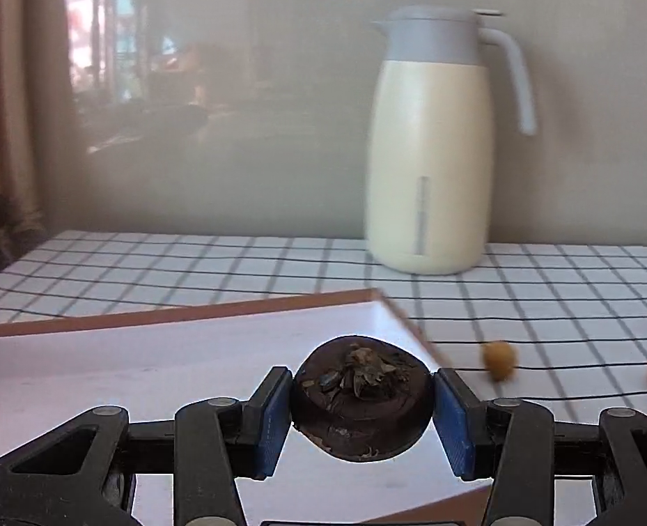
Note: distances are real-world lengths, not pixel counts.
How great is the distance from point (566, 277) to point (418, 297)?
0.589ft

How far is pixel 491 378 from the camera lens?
361mm

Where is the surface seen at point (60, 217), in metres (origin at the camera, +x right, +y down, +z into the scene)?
(-0.402, -0.068, 0.721)

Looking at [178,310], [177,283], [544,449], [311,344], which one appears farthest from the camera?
[177,283]

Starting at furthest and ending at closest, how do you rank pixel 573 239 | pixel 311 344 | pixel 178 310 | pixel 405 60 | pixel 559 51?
pixel 573 239 → pixel 559 51 → pixel 405 60 → pixel 311 344 → pixel 178 310

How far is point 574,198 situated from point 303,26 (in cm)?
41.6

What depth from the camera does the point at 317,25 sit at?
1.951 feet

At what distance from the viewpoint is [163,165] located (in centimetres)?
67.8

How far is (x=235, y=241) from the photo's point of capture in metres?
0.642

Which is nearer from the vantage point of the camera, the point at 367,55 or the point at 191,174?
the point at 367,55

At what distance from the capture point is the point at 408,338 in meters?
0.343

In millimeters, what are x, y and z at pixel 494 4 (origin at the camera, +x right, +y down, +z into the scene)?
(206, -318, 559)

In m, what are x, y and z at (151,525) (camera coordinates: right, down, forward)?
(-0.091, 0.136, 0.236)

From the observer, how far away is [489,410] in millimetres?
101

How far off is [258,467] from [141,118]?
0.650m

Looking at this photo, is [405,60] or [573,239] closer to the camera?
[405,60]

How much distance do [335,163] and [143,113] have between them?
27.0 cm

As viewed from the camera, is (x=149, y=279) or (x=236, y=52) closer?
(x=149, y=279)

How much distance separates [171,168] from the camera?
26.70 inches

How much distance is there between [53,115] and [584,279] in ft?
2.412

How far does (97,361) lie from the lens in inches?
14.06

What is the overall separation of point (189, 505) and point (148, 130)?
670 millimetres

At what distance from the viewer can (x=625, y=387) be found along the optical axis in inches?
13.22
